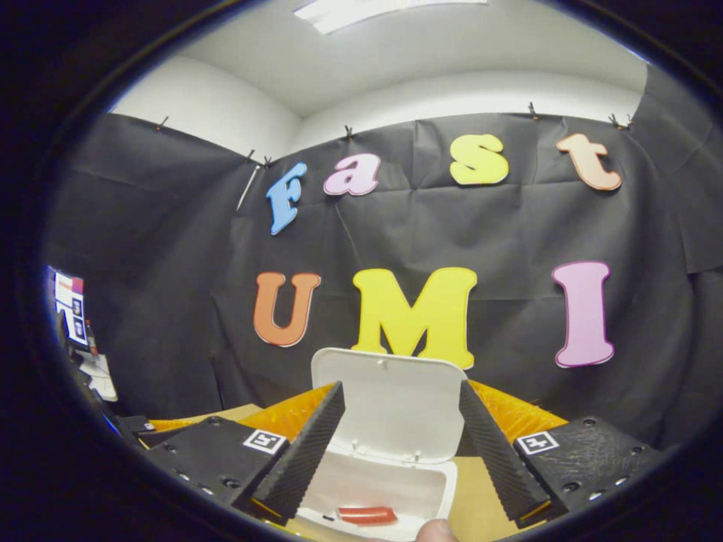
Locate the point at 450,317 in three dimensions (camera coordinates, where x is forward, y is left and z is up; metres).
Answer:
(0.573, -0.226, -0.135)

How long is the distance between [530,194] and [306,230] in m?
0.786

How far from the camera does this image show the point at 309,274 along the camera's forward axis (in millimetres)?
832

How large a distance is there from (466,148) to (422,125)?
0.259 m

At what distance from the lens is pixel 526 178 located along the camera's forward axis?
54.9cm

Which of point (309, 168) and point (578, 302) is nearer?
point (578, 302)

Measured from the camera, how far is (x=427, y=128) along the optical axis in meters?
0.777

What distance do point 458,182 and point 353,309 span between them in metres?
0.556

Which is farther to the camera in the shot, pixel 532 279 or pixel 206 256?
pixel 206 256

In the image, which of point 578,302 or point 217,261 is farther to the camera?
point 217,261

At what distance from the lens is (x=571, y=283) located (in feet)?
1.354

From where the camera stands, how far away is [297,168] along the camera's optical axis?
1.046 m

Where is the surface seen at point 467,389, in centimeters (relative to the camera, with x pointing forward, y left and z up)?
(12.6, -6.5, -8.7)

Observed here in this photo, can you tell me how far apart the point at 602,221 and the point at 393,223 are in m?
0.636

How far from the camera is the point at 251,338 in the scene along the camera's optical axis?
0.876 metres

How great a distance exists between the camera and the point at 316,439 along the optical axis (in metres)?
0.088

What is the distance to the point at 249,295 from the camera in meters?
0.944
